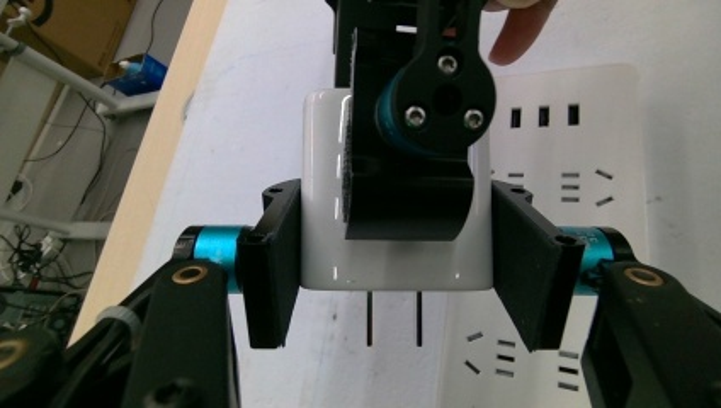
The distance from the camera to the surface at (45, 170) minus the distance to the white wall charger at (329, 230) comes out to 184.8 centimetres.
The distance from the camera to the surface at (619, 223) minus the distance to the surface at (38, 361) comes out to 11.7 centimetres.
The distance from the camera to the surface at (560, 53) minus the distance to the surface at (543, 92) comes out to 3.4 centimetres.
The distance from the camera to the surface at (266, 45) minus the distance to the surface at (330, 152) comes out to 26.4 centimetres.
distance from the white wall charger at (329, 230) to the surface at (38, 361) is roughly 6.0 centimetres
Going straight from the surface at (266, 45) to the surface at (543, 92) covers 26.7 centimetres.
